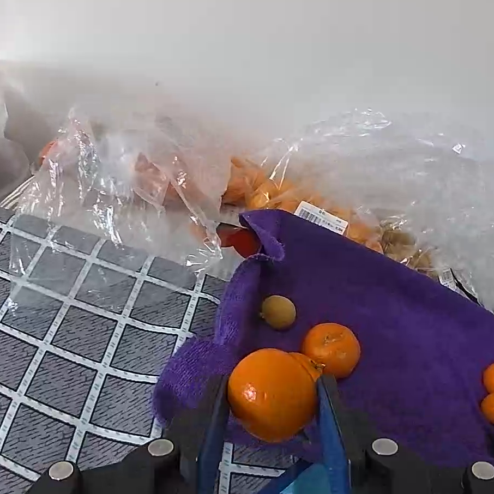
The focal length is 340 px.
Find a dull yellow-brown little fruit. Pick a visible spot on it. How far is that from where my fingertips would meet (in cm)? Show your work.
Where the fingertips would meet: at (270, 385), depth ≈ 13.1 cm
Dull yellow-brown little fruit: at (278, 311), depth ≈ 23.9 cm
Ahead = object depth − fingertip depth = 23.9 − 13.1 = 10.8 cm
Right of the fingertips ≈ 0.5 cm
Down from the fingertips ≈ -2.5 cm
Total distance = √(ahead² + right² + down²) = √(10.8² + 0.5² + (-2.5)²) = 11.1 cm
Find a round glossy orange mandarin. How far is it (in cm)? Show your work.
Location: (272, 393)
Edges: (239, 362), (304, 427)
Span in the image = √((304 − 239)² + (427 − 362)²) = 92 px
True span ≈ 3.0 cm
Distance = focal length × true span ÷ span in the image = 340 × 3.0 ÷ 92 = 11.1 cm
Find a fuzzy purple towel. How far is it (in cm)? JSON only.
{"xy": [391, 318], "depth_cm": 31.2}
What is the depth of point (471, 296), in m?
0.370
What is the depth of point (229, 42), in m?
0.314
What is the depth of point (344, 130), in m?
0.340
